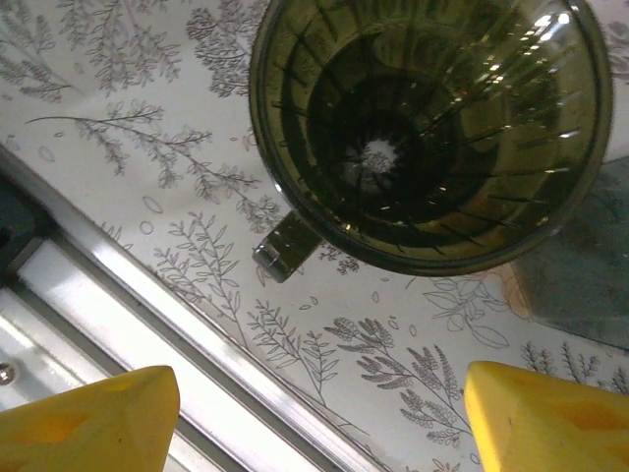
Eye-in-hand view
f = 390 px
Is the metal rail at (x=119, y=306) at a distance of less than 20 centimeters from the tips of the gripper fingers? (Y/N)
Y
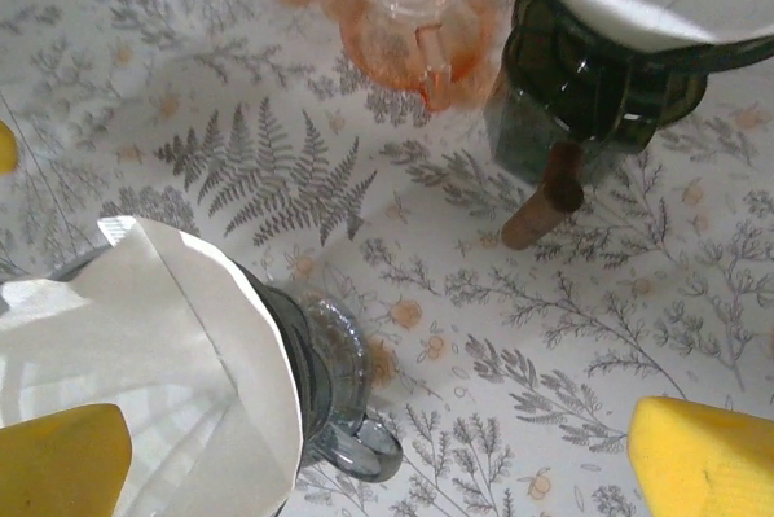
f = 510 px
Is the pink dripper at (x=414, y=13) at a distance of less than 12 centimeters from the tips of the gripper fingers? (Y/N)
N
